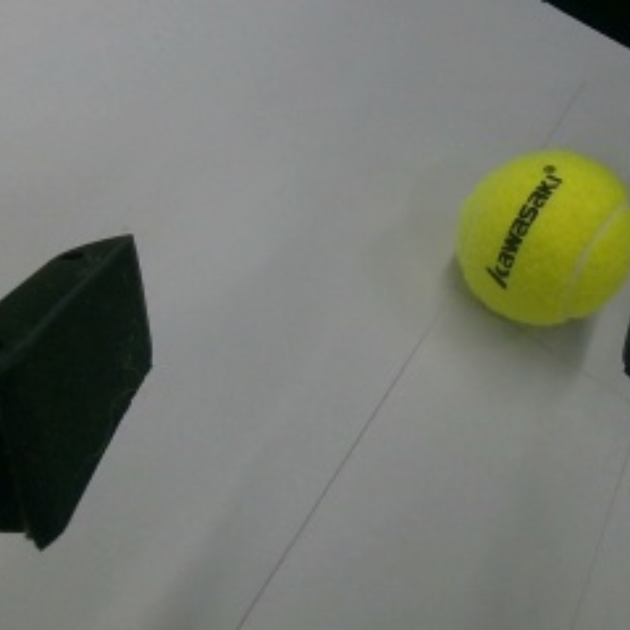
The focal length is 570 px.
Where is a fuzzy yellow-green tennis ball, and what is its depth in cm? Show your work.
Position in the image: (547, 240)
Edge pixels: (507, 317), (587, 157)
Apparent size = √((587 − 507)² + (317 − 157)²) = 179 px
True size ≈ 6.4 cm
Depth = focal length × true size ÷ apparent size = 570 × 6.4 ÷ 179 = 20.4 cm
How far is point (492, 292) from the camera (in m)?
0.212
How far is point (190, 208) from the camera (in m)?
0.233
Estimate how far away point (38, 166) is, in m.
0.227
